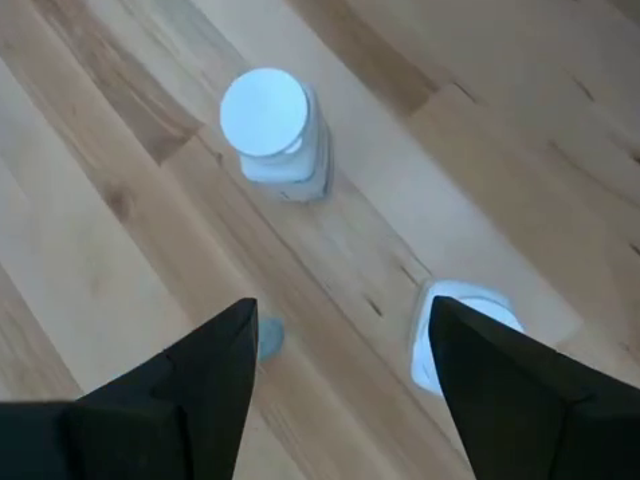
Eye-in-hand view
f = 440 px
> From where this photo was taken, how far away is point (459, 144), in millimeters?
The depth is 255 mm.
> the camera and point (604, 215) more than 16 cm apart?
yep
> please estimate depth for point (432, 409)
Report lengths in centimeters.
It's about 24.3 cm away.
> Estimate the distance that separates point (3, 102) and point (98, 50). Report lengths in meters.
It comes to 0.084 m.
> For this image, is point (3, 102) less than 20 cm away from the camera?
nope
